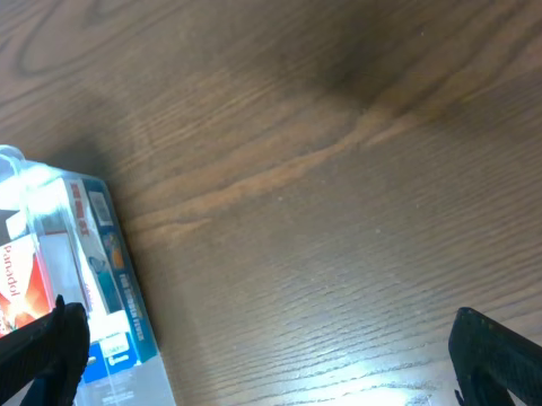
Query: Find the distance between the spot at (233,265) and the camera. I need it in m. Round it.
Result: 0.31 meters
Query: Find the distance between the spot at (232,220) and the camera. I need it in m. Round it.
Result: 0.31 meters
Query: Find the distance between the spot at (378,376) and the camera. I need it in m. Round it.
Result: 0.27 meters
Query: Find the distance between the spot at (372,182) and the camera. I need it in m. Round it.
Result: 0.28 meters
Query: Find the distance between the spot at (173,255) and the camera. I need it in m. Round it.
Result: 0.33 meters
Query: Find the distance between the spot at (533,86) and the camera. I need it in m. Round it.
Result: 0.25 meters
